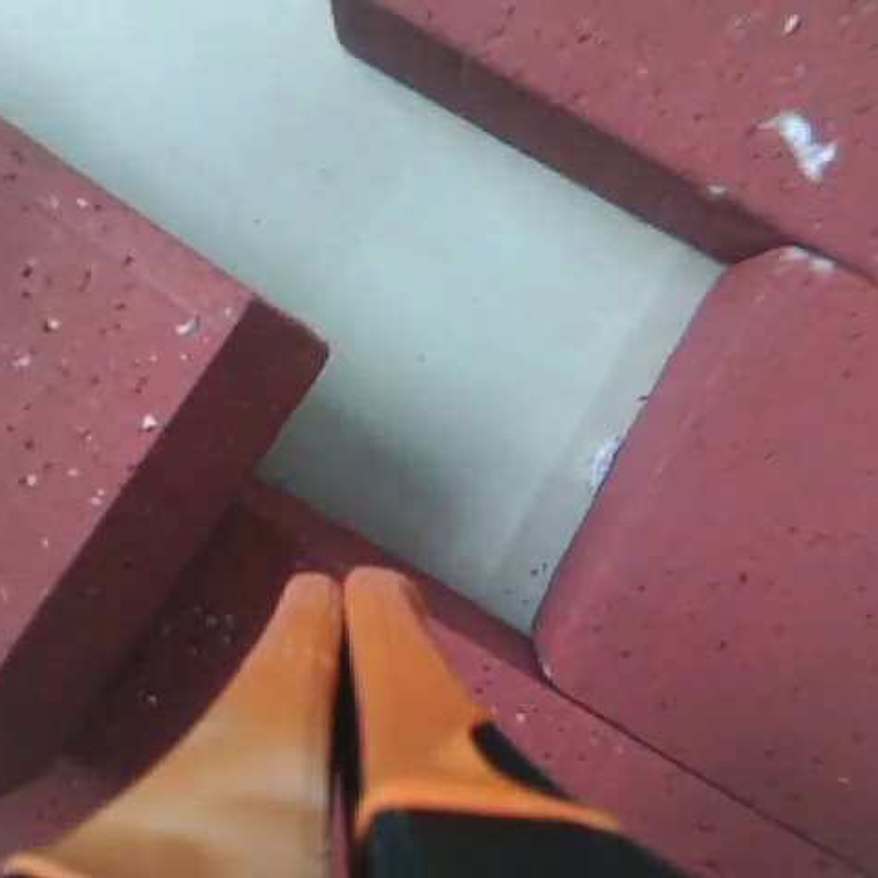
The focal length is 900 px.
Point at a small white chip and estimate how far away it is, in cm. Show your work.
Position in the image: (798, 138)
Edge pixels: (782, 113), (826, 167)
Apparent span = √((826 − 782)² + (167 − 113)²) = 70 px
Physical span ≈ 1.6 cm
Depth = focal length × physical span ÷ apparent span = 900 × 1.6 ÷ 70 = 20.6 cm
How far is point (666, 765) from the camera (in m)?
0.210
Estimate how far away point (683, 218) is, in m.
0.235
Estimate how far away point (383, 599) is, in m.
0.106
